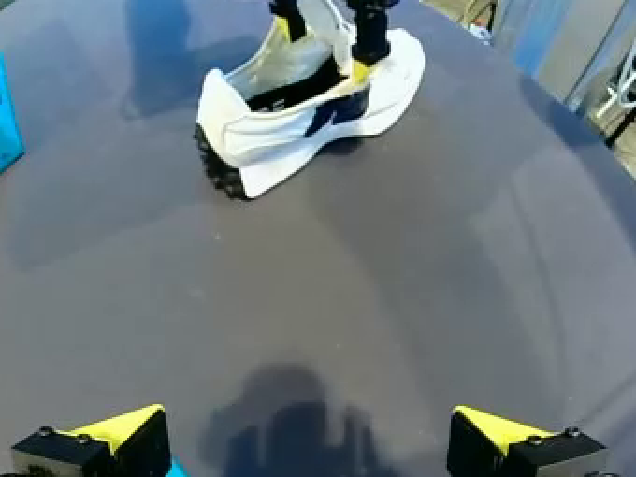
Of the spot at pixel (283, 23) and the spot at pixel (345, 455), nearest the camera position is the spot at pixel (345, 455).
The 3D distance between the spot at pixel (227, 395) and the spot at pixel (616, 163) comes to 56.5 cm.
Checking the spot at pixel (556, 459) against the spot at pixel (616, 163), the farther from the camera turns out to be the spot at pixel (616, 163).
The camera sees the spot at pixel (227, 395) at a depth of 29.8 cm.
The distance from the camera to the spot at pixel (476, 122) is 44.1 cm.
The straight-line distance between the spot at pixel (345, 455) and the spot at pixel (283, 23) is 37.5 cm.
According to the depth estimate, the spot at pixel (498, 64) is 50.1 cm from the camera.
